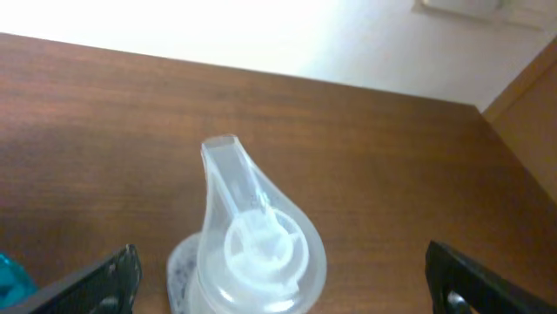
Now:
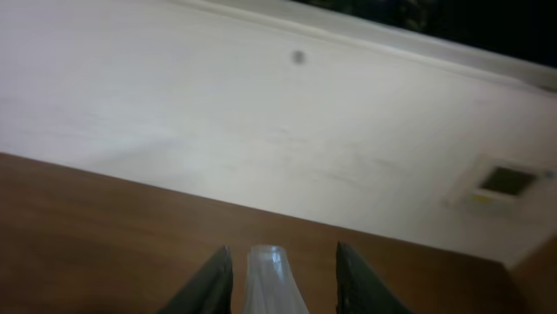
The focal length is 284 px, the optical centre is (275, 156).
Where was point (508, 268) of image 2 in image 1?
[481, 110]
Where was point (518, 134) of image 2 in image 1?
out of view
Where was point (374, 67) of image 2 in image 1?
out of view
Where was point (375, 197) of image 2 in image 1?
[324, 11]
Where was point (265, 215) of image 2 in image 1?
[165, 63]
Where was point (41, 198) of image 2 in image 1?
out of view
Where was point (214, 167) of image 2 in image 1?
out of view
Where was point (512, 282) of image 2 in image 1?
[488, 124]
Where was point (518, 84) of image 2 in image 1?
out of view
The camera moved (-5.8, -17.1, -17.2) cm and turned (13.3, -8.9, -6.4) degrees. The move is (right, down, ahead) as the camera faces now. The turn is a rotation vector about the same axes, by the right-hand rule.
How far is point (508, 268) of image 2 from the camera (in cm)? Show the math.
Match in image 1: (481, 110)
Lens distortion: small
With the camera's turn undone = (481, 110) rotated by (-13.3, 8.9, 6.4) degrees = (558, 204)
Shift in y = 204 − 268 = -64 px
Pixels from centre = 204 − 156 = 48 px
Depth = (focal length × move down − pixels from centre × move ahead) / shift = (284 × (-17.1) − 48 × (-17.2)) / (-64) = (-4856.4 − (-825.6)) / (-64) = -4030.8 / (-64) = 63.0 cm
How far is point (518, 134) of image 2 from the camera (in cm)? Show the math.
Match in image 1: out of view, so can't triangulate
Depth ≈ 44.4 cm
